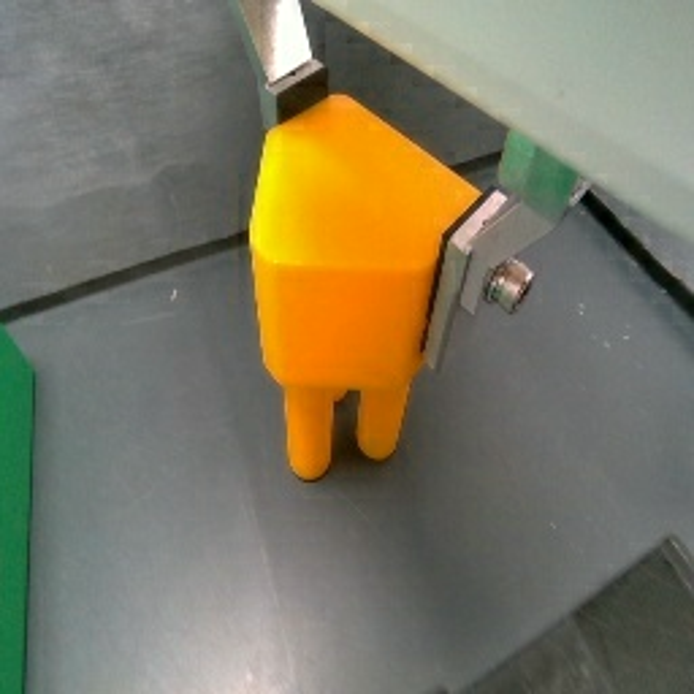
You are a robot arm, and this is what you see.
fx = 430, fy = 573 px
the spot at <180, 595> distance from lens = 16 centimeters
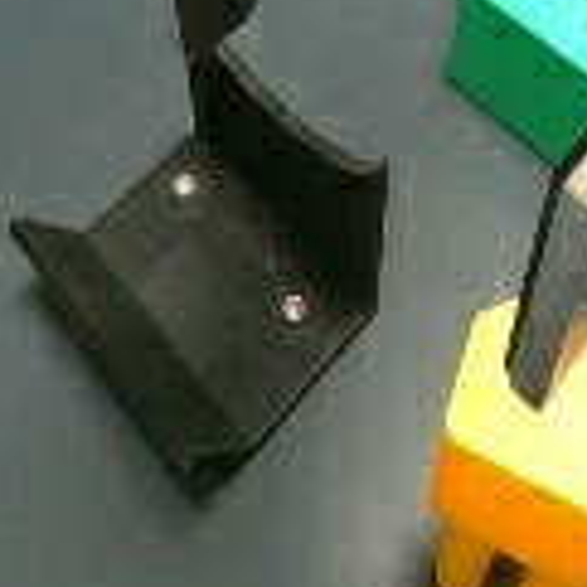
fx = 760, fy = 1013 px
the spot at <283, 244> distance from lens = 35 centimeters
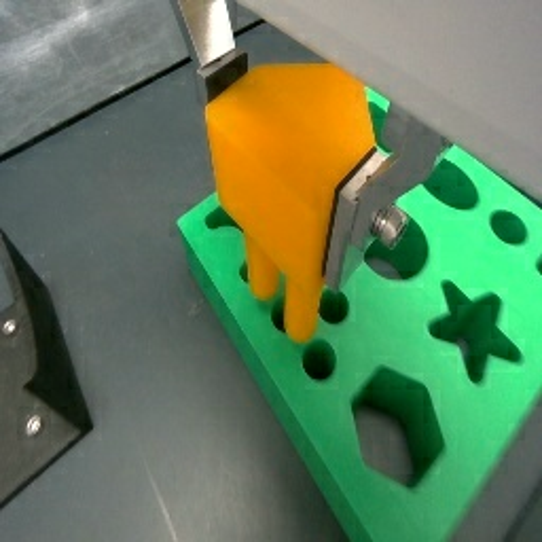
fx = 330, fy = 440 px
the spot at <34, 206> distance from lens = 35 centimeters
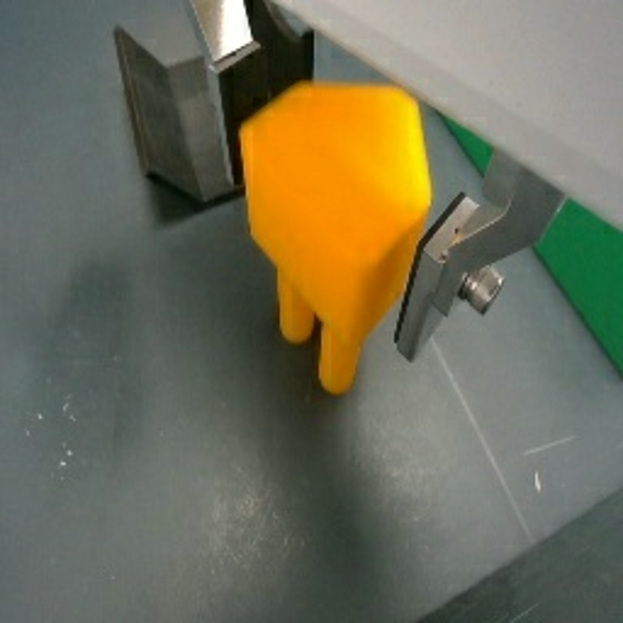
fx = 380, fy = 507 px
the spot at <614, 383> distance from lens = 21 centimeters
